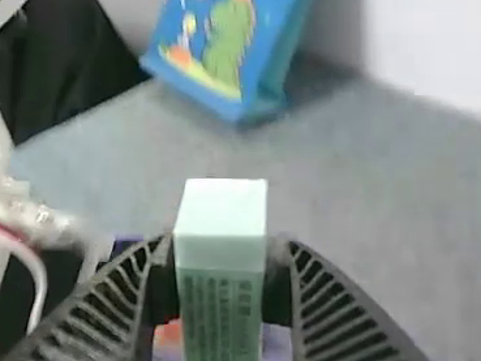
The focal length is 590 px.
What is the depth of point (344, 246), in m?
0.45
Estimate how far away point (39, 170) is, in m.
0.60
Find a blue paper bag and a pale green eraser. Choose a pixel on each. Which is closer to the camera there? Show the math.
Blue paper bag: at (228, 29), depth ≈ 63.6 cm
Pale green eraser: at (219, 227), depth ≈ 11.4 cm
Depths: 11.4 < 63.6
Answer: pale green eraser
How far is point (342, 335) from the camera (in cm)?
9.5
